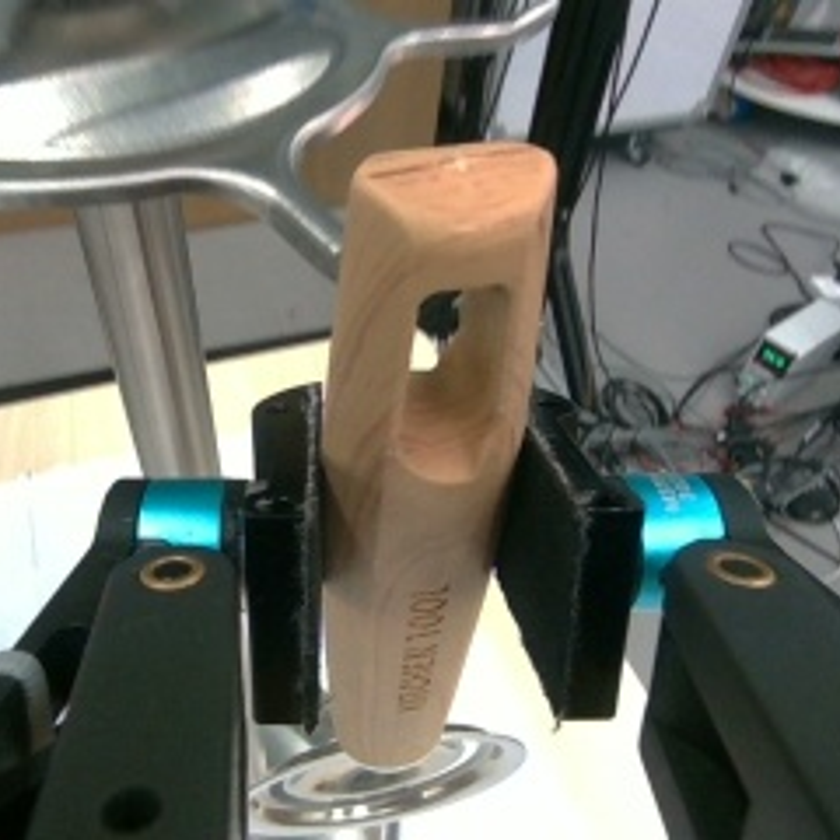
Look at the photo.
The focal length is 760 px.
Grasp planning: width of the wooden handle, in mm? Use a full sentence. The real width of the wooden handle is roughly 22 mm.
